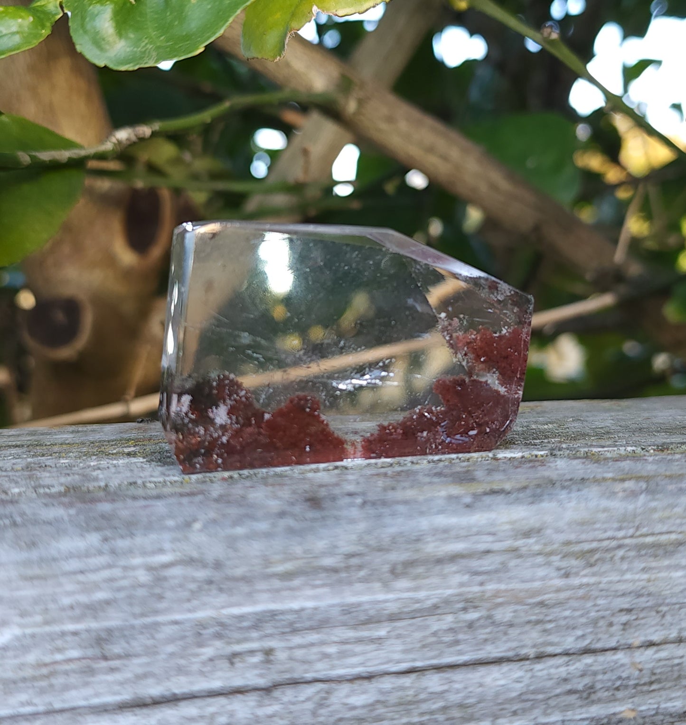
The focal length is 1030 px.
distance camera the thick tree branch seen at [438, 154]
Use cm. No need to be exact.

It's roughly 31 centimeters from the lens.

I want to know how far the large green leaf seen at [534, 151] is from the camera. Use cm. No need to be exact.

Looks like 34 centimeters.

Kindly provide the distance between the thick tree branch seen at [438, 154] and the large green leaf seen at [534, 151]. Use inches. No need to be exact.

Roughly 2 inches.

